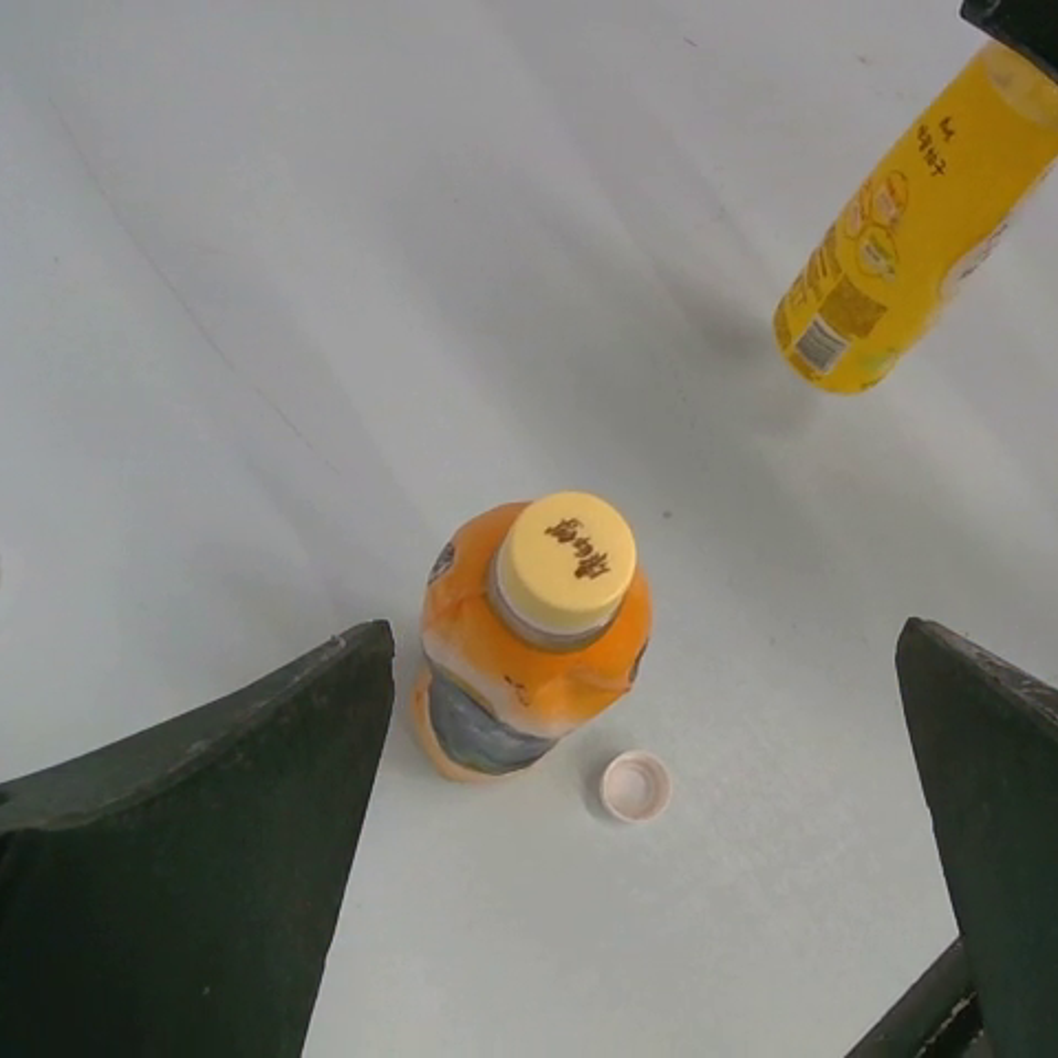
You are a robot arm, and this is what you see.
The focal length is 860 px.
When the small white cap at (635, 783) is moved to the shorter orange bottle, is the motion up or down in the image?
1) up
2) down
1
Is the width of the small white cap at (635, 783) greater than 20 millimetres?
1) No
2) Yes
2
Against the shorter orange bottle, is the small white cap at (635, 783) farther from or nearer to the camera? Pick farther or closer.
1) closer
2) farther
2
